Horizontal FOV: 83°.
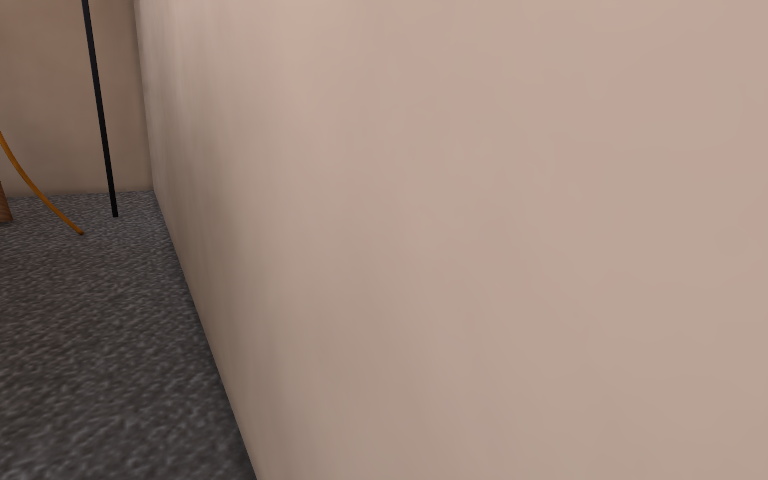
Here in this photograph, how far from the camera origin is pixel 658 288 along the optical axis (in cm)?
12.8

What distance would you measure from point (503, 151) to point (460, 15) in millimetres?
63

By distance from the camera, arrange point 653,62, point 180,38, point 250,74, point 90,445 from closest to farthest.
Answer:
point 653,62
point 250,74
point 90,445
point 180,38

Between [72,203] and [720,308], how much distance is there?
2.290 meters

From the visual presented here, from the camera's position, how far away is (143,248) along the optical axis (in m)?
1.507

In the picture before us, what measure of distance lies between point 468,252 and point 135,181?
231.2 centimetres

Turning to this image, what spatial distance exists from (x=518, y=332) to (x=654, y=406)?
5.4cm

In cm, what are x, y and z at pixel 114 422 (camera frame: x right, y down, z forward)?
(-48.5, 32.9, 78.6)

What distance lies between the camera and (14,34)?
5.679ft

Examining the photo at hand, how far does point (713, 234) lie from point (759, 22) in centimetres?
5.1

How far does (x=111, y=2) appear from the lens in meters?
1.848

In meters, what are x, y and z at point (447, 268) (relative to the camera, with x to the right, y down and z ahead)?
(0.031, 0.014, 0.213)

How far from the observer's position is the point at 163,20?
1.060m

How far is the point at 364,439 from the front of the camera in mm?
321

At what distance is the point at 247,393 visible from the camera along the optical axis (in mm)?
687

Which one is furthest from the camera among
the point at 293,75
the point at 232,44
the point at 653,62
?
the point at 232,44

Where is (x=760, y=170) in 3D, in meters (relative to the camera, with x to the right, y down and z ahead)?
(0.090, -0.017, 0.104)

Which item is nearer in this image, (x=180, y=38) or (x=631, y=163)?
(x=631, y=163)

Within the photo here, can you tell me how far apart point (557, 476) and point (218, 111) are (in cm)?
62.0

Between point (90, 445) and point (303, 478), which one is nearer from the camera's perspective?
point (303, 478)

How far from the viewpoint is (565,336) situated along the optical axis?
0.518ft

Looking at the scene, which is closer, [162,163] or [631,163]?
[631,163]

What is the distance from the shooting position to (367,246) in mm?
282
